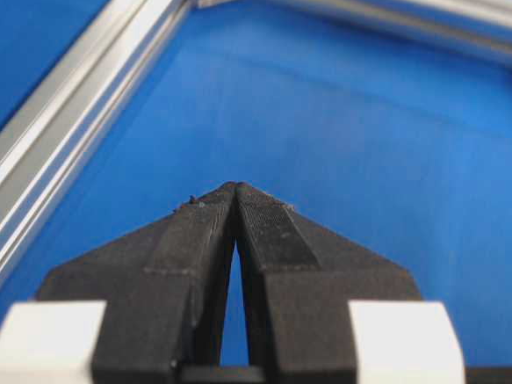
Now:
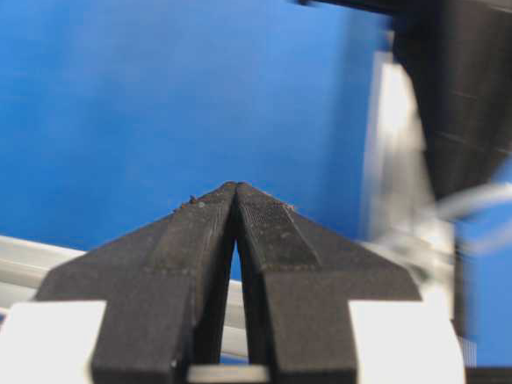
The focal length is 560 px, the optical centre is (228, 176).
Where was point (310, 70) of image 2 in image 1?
[506, 278]
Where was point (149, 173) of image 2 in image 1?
out of view
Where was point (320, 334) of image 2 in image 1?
on the gripper
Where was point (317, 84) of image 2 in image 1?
out of view
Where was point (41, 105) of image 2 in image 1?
hidden
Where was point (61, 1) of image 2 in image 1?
[198, 136]
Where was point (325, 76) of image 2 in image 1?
out of view
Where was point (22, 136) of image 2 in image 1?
hidden
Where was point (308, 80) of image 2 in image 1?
[504, 294]
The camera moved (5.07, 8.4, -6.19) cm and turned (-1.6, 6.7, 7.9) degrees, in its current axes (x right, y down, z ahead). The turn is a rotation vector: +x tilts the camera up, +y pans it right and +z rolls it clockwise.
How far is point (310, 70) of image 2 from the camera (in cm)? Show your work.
Match in image 1: (506, 278)
Lens distortion: small
With the camera's turn undone = (506, 278) rotated by (1.6, -6.7, -7.9) degrees = (437, 225)
Shift in y = 225 - 70 = 155 px
Pixels from centre = 225 - 176 = 49 px
Depth = (focal length × move down - pixels from centre × move ahead) / shift = (560 × 8.4 - 49 × (-6.19)) / 155 = (4704 - (-303.31)) / 155 = 5007.31 / 155 = 32.3 cm
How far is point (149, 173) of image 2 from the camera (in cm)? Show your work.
Match in image 1: out of view, so can't triangulate
Depth ≈ 27.4 cm
